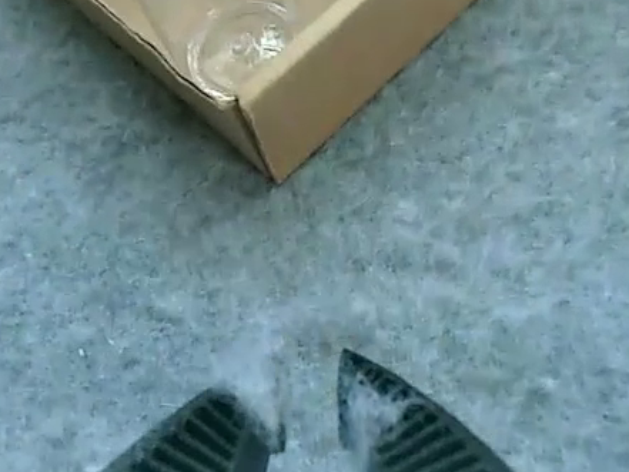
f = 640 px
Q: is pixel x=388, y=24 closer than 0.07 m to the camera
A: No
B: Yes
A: A
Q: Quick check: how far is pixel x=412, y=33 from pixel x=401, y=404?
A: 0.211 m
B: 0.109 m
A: B
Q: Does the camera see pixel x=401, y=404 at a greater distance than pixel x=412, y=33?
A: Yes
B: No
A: B
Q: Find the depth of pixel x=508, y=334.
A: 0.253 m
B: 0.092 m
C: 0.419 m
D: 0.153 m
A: D
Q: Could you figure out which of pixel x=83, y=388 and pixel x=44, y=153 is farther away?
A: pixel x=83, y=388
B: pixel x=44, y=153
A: B
